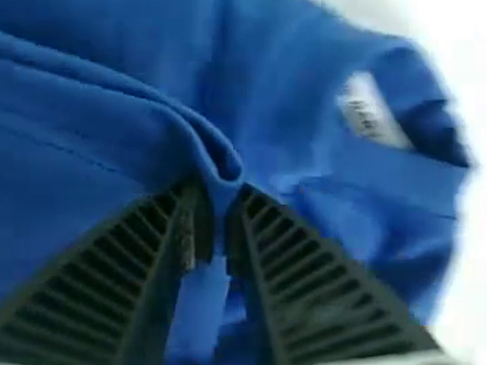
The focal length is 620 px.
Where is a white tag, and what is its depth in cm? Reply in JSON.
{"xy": [372, 120], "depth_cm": 16.2}
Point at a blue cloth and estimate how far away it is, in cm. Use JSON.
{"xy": [173, 74], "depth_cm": 14.5}
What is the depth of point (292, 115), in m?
0.14
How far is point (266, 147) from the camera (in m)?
0.14
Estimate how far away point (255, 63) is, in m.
0.14
